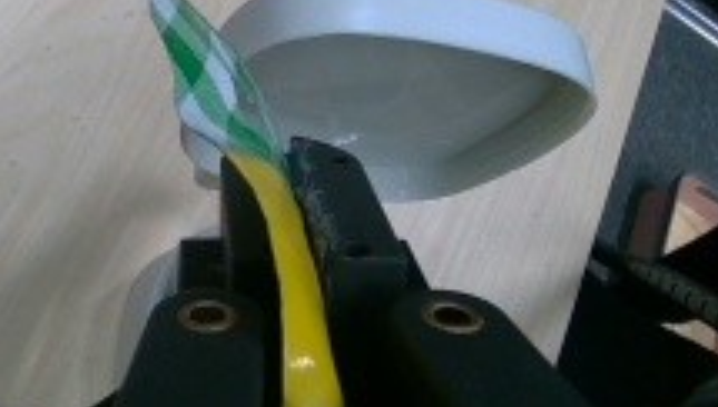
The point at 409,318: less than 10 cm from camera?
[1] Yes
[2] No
1
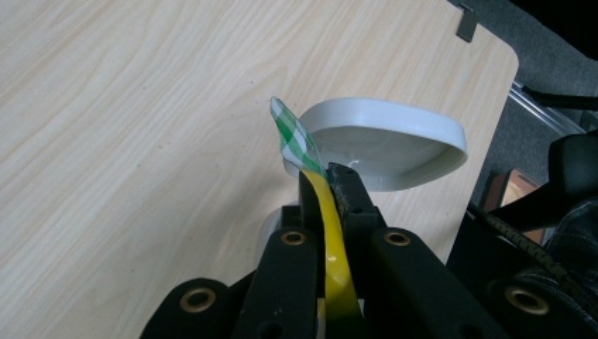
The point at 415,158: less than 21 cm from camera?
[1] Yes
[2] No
1
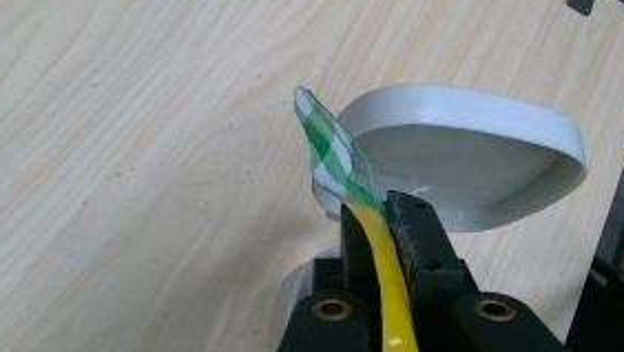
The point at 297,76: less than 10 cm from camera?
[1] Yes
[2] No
2
